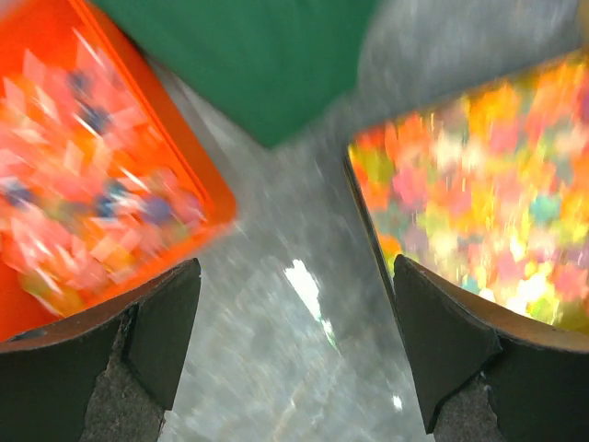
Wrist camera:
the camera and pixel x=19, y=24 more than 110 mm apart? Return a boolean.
True
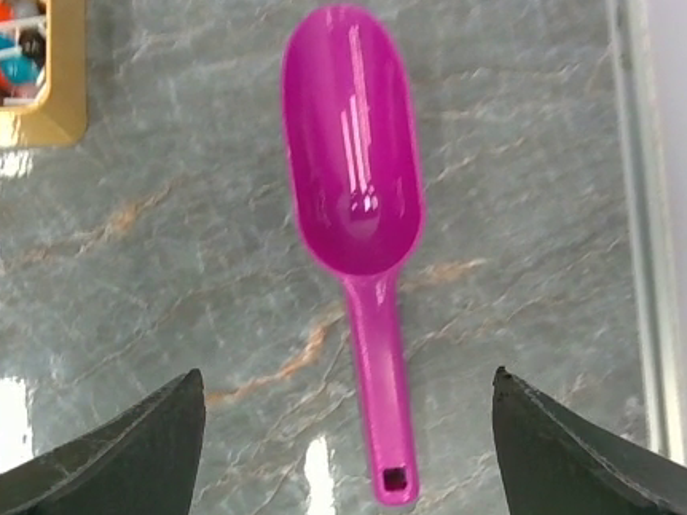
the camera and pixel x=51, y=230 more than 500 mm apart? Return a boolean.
False
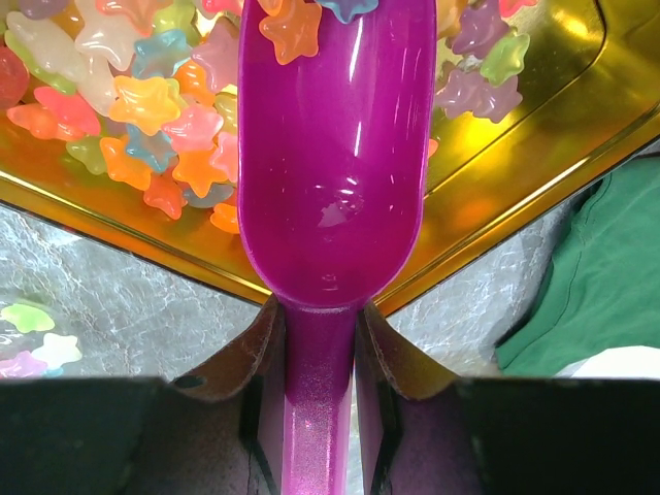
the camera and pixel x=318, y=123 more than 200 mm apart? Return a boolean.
False
